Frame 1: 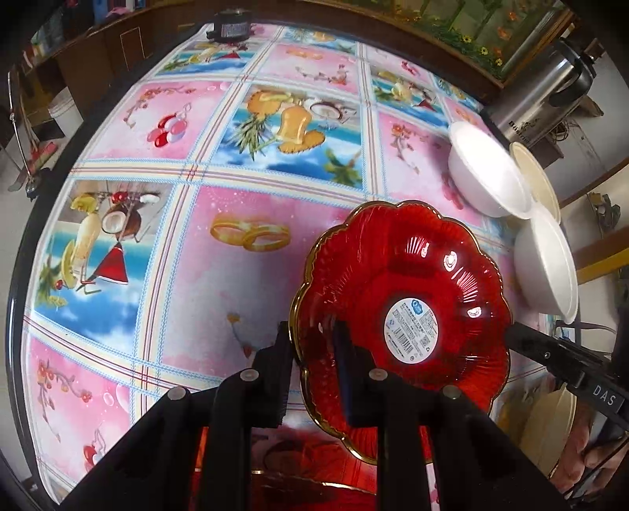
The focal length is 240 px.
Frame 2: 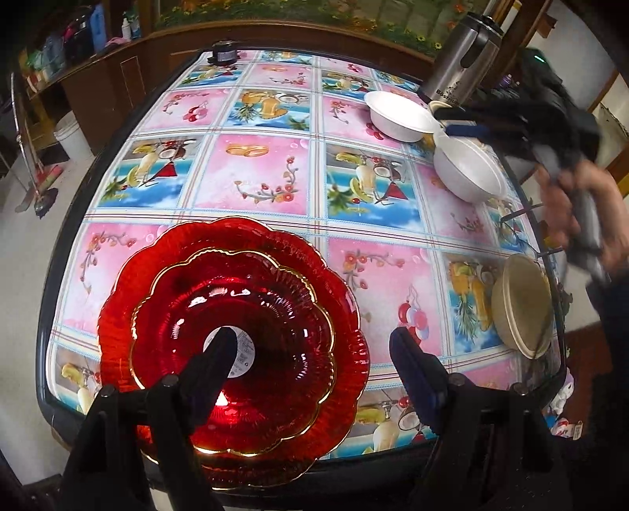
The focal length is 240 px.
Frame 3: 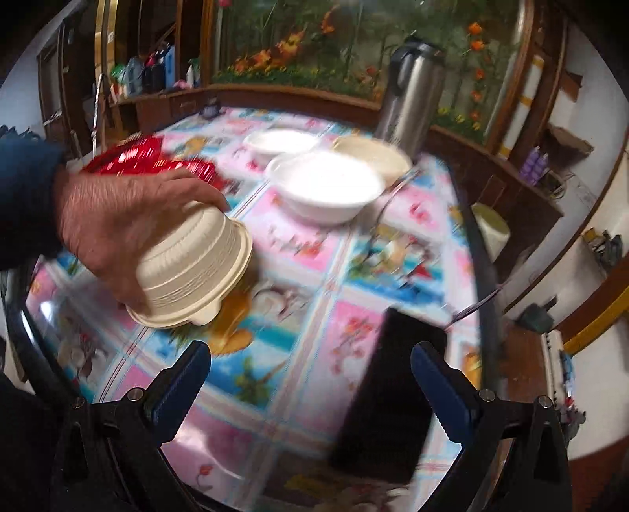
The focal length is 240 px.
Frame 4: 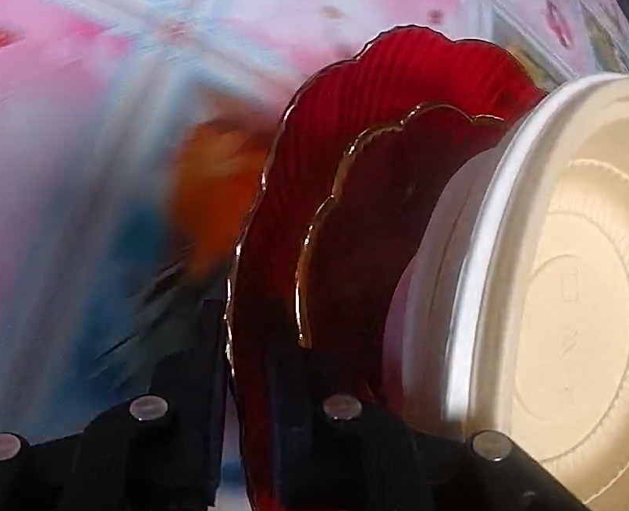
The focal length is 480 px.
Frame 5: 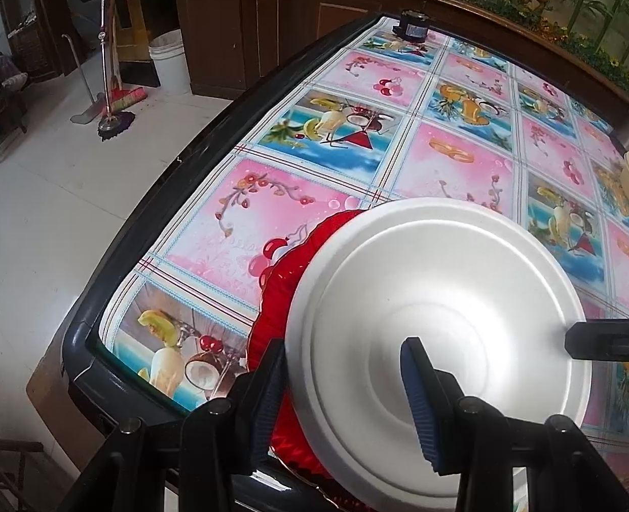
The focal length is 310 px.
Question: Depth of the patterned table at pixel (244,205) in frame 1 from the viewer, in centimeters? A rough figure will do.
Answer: The distance from the camera to the patterned table at pixel (244,205) in frame 1 is 16 centimetres.

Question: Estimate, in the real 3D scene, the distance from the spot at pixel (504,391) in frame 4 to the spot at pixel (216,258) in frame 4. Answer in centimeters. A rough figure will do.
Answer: The straight-line distance between the spot at pixel (504,391) in frame 4 and the spot at pixel (216,258) in frame 4 is 10 centimetres.

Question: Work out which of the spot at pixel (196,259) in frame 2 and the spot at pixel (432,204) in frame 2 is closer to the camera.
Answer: Measured from the camera, the closer of the spot at pixel (196,259) in frame 2 and the spot at pixel (432,204) in frame 2 is the spot at pixel (196,259) in frame 2.

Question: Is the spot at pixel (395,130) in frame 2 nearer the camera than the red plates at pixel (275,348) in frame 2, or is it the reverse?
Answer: Measured from the camera, the closer of the spot at pixel (395,130) in frame 2 and the red plates at pixel (275,348) in frame 2 is the red plates at pixel (275,348) in frame 2.

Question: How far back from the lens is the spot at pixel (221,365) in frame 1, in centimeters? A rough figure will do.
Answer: The camera is separated from the spot at pixel (221,365) in frame 1 by 13 centimetres.

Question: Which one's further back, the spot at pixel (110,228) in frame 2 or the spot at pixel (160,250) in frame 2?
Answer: In terms of distance to the camera, between the spot at pixel (110,228) in frame 2 and the spot at pixel (160,250) in frame 2 the larger belongs to the spot at pixel (110,228) in frame 2.

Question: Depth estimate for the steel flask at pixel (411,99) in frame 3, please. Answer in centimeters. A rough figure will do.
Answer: The steel flask at pixel (411,99) in frame 3 appears at a camera distance of 38 centimetres.

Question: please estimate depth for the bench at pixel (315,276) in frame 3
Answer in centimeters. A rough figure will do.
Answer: The photo places the bench at pixel (315,276) in frame 3 at a depth of 26 centimetres.

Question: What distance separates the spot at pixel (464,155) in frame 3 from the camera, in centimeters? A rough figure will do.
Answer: The depth of the spot at pixel (464,155) in frame 3 is 102 centimetres.

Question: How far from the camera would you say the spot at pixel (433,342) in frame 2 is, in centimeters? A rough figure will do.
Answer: The spot at pixel (433,342) in frame 2 appears at a camera distance of 22 centimetres.

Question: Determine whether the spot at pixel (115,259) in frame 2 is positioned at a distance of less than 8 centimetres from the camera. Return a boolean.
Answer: False

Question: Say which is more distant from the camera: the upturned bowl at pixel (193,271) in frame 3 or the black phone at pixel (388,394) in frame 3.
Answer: In terms of distance to the camera, between the upturned bowl at pixel (193,271) in frame 3 and the black phone at pixel (388,394) in frame 3 the larger belongs to the black phone.

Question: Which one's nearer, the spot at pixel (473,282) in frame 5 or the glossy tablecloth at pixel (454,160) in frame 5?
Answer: When the spot at pixel (473,282) in frame 5 and the glossy tablecloth at pixel (454,160) in frame 5 are compared by distance to the camera, the closer is the spot at pixel (473,282) in frame 5.

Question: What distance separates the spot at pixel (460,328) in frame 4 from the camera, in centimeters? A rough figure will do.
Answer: The camera sees the spot at pixel (460,328) in frame 4 at a depth of 8 centimetres.

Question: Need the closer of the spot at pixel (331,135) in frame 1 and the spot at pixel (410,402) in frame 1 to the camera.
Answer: For the spot at pixel (331,135) in frame 1 versus the spot at pixel (410,402) in frame 1, closer to the camera is the spot at pixel (410,402) in frame 1.

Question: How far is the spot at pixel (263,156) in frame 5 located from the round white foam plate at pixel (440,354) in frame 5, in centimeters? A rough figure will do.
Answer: The actual distance between the spot at pixel (263,156) in frame 5 and the round white foam plate at pixel (440,354) in frame 5 is close to 25 centimetres.

